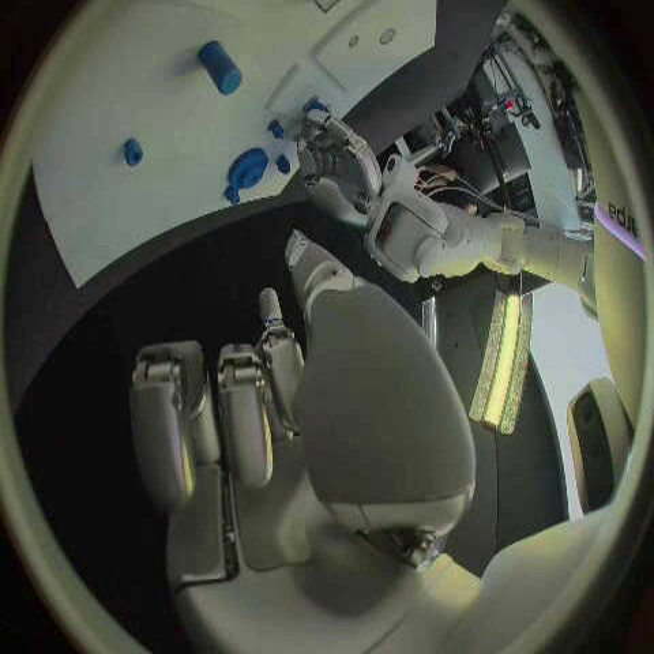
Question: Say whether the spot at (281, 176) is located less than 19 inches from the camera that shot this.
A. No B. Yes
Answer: B

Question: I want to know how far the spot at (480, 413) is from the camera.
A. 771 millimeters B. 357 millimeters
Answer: B

